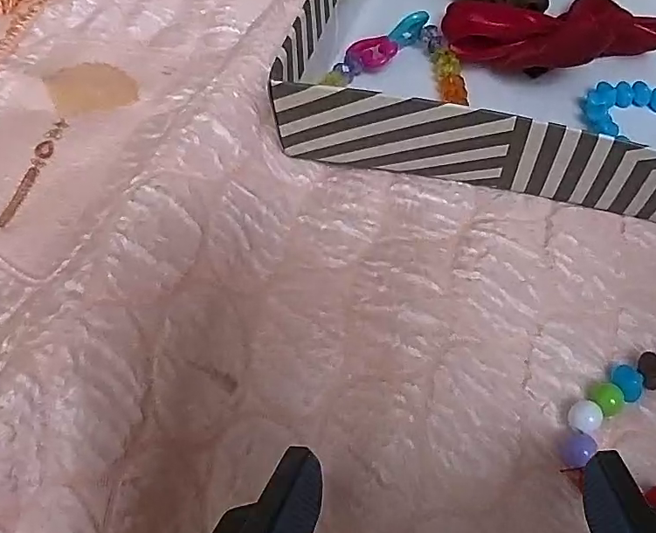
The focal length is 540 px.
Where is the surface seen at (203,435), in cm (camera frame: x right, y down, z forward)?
(-3.4, 4.3, 13.6)

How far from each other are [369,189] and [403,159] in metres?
0.016

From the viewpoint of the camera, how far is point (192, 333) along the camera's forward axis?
0.468 ft

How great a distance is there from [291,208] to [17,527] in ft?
0.421

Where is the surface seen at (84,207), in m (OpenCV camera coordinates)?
(-0.095, -0.025, 0.194)

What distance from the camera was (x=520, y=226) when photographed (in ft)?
0.542

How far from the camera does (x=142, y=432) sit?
0.124 meters

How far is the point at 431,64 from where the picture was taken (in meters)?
0.209

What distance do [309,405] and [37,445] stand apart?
74 mm

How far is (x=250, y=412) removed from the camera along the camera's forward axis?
0.459 feet

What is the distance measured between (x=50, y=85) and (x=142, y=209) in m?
0.154

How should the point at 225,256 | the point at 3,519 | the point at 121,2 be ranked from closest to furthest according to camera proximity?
the point at 3,519 → the point at 225,256 → the point at 121,2

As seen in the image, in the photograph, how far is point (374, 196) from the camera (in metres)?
0.179

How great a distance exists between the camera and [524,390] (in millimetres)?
135

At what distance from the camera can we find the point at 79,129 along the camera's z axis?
0.731 ft

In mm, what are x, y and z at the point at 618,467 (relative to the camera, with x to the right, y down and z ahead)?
(59, 41, 93)

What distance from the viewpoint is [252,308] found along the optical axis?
0.518ft

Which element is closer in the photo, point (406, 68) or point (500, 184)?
point (500, 184)

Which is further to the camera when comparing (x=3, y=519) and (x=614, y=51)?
(x=614, y=51)

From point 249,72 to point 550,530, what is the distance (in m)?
0.183

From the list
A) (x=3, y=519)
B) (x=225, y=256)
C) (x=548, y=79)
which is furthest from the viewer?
(x=548, y=79)

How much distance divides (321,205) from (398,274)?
1.51 inches

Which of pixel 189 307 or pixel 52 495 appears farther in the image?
pixel 189 307
